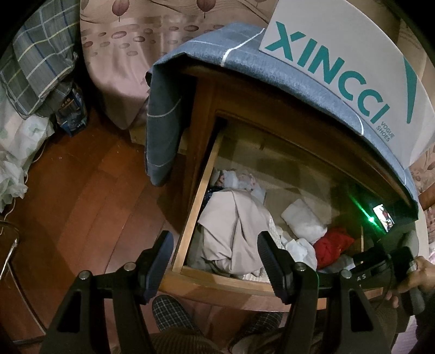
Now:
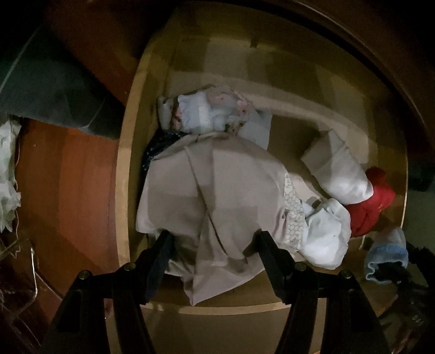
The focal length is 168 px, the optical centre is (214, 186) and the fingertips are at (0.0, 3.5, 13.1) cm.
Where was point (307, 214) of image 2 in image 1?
[284, 243]
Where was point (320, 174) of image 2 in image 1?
[292, 223]
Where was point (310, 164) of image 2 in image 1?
[286, 218]
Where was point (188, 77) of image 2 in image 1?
[224, 161]
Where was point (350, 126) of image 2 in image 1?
[317, 200]
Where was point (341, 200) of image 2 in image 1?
[307, 238]
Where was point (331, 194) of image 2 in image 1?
[299, 236]
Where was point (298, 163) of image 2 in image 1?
[280, 218]
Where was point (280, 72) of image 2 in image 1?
[274, 166]
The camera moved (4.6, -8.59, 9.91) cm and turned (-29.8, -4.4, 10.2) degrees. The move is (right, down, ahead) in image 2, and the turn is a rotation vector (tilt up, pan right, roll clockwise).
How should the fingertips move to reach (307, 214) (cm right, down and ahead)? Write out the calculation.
In image 1: (284, 243)
Lens distortion: large, but it has little effect on this depth
Corrected for the turn = (284, 243) rotated by (29.8, 4.4, -10.2) degrees = (300, 139)
Disparity in y = 139 - 214 = -75 px
Pixels from centre = 139 - 186 = -47 px
Depth = (focal length * move down - pixels from centre * move ahead) / disparity = (168 * (-8.59) - (-47) * 9.91) / (-75) = (-1443.12 - (-465.77)) / (-75) = -977.35 / (-75) = 13.0 cm
Right of the camera: about 8.1 cm
Down from the camera: about 2.4 cm
Offset = (right, down, depth) - fingertips = (8.1, 2.4, 13.0) - (0.0, 3.5, 13.1) = (8.1, -1.1, -0.1) cm
Between the fingers? no
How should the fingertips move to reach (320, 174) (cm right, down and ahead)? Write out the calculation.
In image 1: (292, 223)
Lens distortion: too large to triangulate
Estimated depth: about 14.5 cm
Right of the camera: about 10.7 cm
Down from the camera: about -1.2 cm
Offset = (right, down, depth) - fingertips = (10.7, -1.2, 14.5) - (0.0, 3.5, 13.1) = (10.7, -4.7, 1.4) cm
Between the fingers? no
